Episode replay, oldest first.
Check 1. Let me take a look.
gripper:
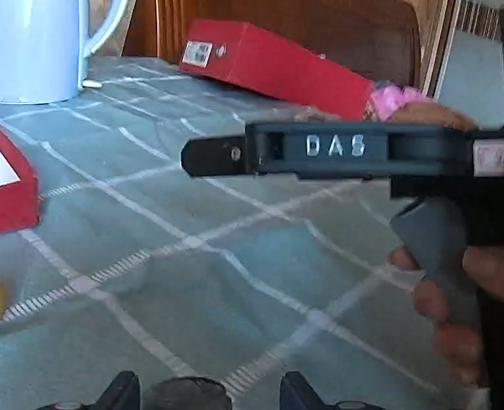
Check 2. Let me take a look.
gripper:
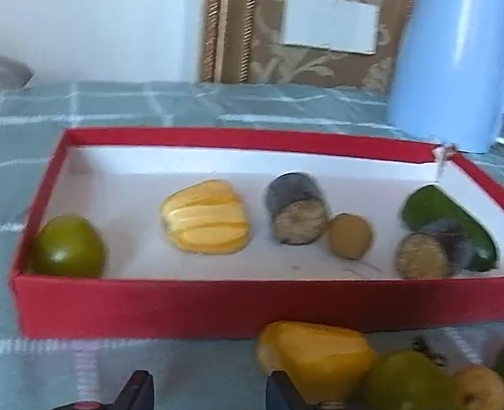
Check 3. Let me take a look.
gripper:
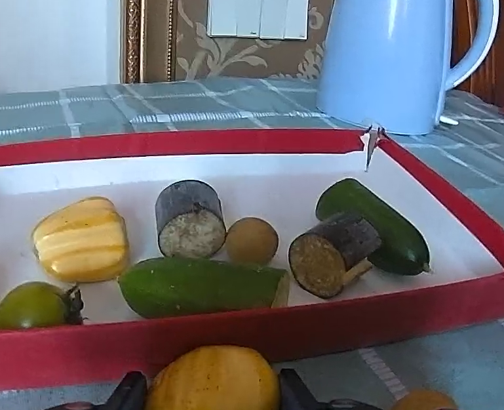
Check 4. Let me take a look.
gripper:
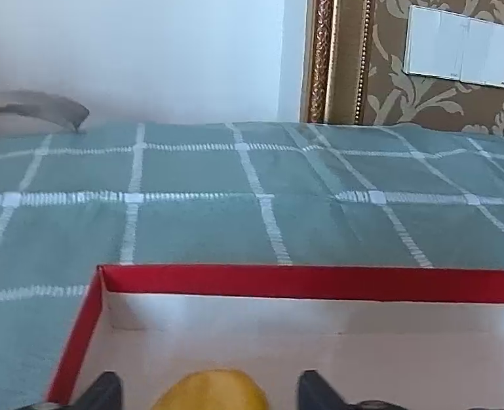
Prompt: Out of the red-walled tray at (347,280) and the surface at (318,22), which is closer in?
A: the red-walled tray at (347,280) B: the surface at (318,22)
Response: A: the red-walled tray at (347,280)

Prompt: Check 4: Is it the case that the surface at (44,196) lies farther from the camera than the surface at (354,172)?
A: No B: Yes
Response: A: No

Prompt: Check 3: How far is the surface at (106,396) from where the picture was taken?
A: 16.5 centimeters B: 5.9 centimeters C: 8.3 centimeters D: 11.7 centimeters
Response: A: 16.5 centimeters

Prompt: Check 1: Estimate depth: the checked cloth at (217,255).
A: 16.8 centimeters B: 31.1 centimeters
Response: B: 31.1 centimeters

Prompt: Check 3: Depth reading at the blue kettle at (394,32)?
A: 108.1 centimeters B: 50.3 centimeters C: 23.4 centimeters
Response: B: 50.3 centimeters

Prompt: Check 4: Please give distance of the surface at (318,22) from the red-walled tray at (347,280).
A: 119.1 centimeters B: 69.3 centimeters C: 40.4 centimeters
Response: C: 40.4 centimeters

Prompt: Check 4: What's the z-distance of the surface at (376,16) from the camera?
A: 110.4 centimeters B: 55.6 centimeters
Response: B: 55.6 centimeters

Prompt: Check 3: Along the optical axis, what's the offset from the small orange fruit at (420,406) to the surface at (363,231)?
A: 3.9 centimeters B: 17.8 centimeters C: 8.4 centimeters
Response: C: 8.4 centimeters

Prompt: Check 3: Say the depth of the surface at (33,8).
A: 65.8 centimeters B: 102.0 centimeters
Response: A: 65.8 centimeters

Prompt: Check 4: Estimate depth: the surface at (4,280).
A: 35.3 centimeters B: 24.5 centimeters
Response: B: 24.5 centimeters

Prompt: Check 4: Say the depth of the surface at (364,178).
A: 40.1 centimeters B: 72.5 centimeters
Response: A: 40.1 centimeters

